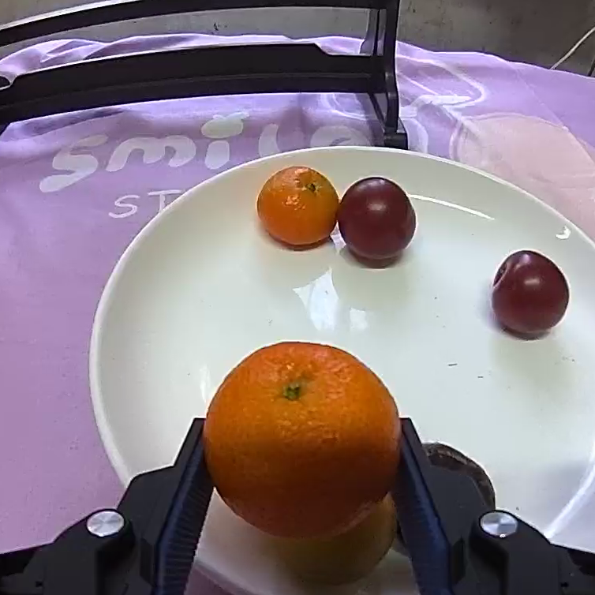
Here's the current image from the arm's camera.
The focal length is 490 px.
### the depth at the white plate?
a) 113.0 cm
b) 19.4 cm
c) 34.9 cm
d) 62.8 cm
b

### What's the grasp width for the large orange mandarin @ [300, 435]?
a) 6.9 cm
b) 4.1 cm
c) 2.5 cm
b

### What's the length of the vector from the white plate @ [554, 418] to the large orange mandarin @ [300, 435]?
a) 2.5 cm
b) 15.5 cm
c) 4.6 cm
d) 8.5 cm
b

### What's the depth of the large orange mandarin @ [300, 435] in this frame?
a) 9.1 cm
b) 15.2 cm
a

